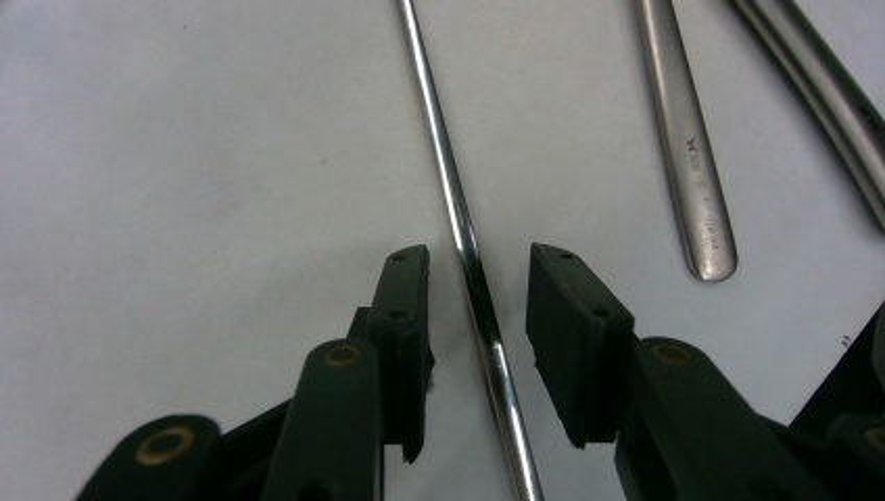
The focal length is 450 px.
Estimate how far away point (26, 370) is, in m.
0.112
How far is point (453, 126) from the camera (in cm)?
11.7
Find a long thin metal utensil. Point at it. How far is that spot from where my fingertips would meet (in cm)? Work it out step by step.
Where the fingertips would meet: at (481, 280), depth ≈ 11.4 cm
Long thin metal utensil: at (696, 188), depth ≈ 12.0 cm
Ahead = object depth - fingertip depth = 12.0 - 11.4 = 0.6 cm
Right of the fingertips ≈ 5.8 cm
Down from the fingertips ≈ -2.4 cm
Total distance = √(ahead² + right² + down²) = √(0.6² + 5.8² + (-2.4)²) = 6.3 cm
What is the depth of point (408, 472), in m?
0.119
